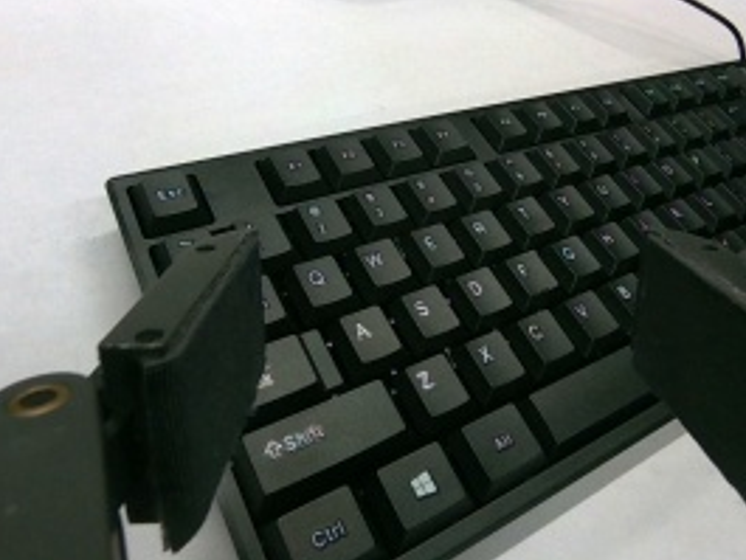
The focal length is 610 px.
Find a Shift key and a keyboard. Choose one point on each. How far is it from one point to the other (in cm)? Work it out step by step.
Shift key: at (330, 437), depth ≈ 14.0 cm
Keyboard: at (454, 226), depth ≈ 19.3 cm
Difference across the image ≈ 5.8 cm
Depth difference = 19.3 − 14.0 = 5.3 cm
Straight-line distance = √(difference across the image² + depth difference²) = √(5.8² + 5.3²) = 7.9 cm
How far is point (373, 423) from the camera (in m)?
0.144
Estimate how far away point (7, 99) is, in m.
0.208
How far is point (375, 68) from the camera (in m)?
0.273
